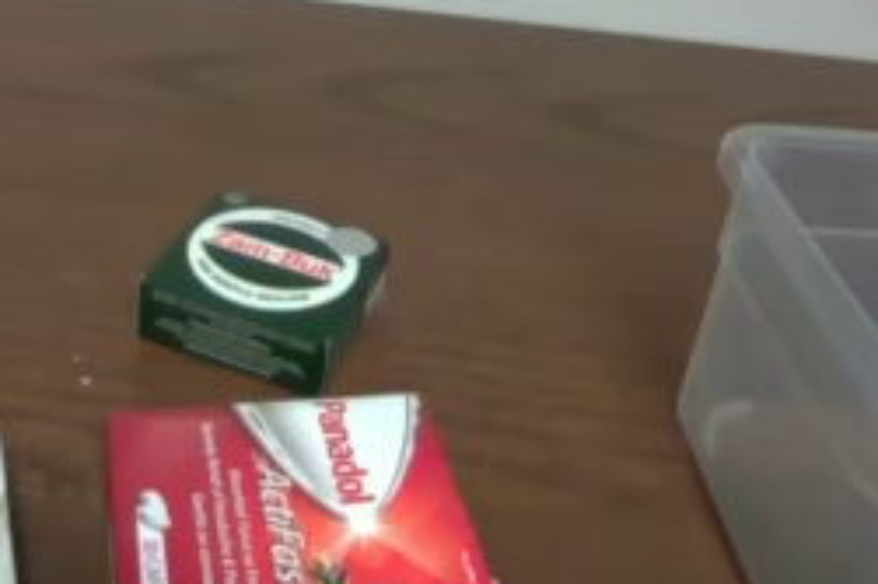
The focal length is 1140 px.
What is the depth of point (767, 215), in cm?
30.5
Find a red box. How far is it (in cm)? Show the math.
Pixel: (302, 582)
Edges: (116, 563), (475, 539)
Size in the image = √((475 - 116)² + (563 - 539)²) = 360 px
Actual size ≈ 8.5 cm
Depth = focal length × actual size / size in the image = 1140 × 8.5 / 360 = 26.9 cm
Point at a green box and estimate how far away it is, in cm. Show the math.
Pixel: (257, 292)
Edges: (162, 252), (360, 321)
Size in the image = √((360 - 162)² + (321 - 252)²) = 210 px
Actual size ≈ 6.8 cm
Depth = focal length × actual size / size in the image = 1140 × 6.8 / 210 = 36.9 cm
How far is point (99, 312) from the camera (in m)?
0.376
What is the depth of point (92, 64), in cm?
52.4
